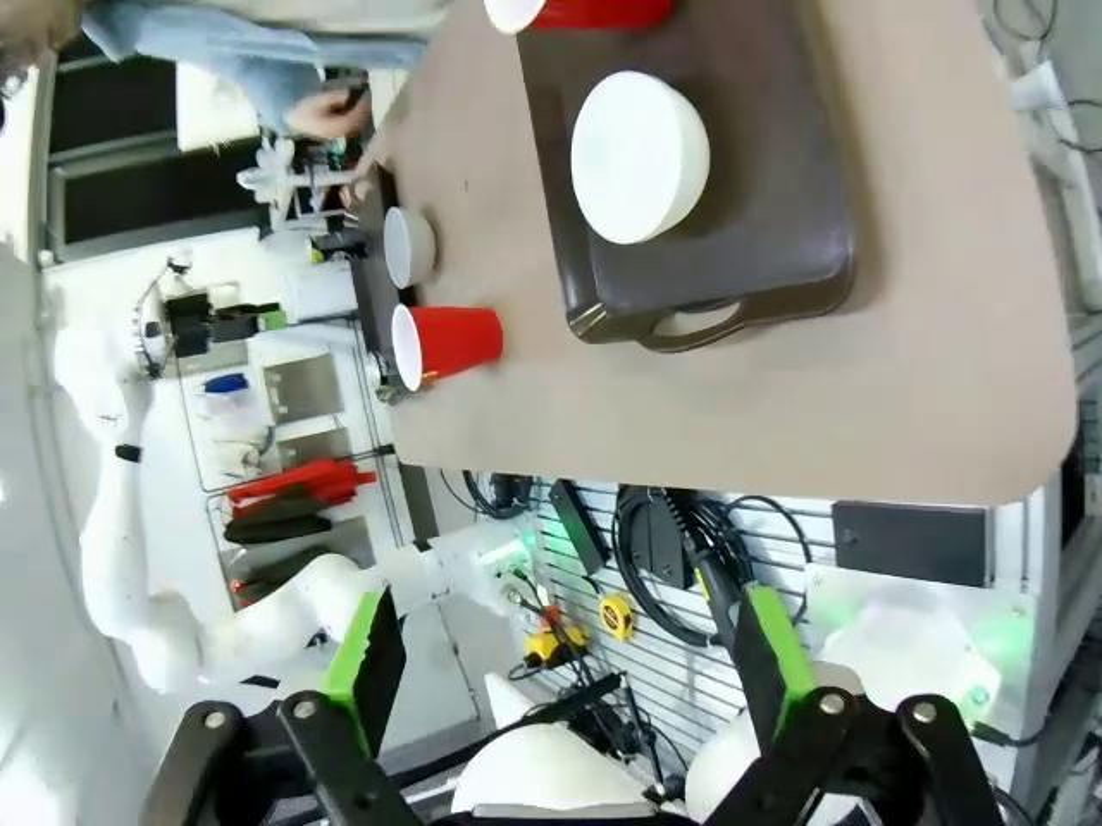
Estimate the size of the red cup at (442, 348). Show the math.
Actual span ~ 12.4 cm
Endpoints: (395, 348), (501, 348)
Span in the image = 501 - 395 = 106 px
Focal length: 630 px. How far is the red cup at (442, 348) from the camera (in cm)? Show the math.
Depth = focal length * actual span / span in the image = 630 * 12.4 / 106 = 73.7 cm
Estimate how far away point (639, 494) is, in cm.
78.5
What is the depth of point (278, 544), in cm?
404.4
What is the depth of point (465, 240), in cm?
74.1
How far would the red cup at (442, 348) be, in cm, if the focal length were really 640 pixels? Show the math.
Depth = focal length * actual span / span in the image = 640 * 12.4 / 106 = 74.9 cm
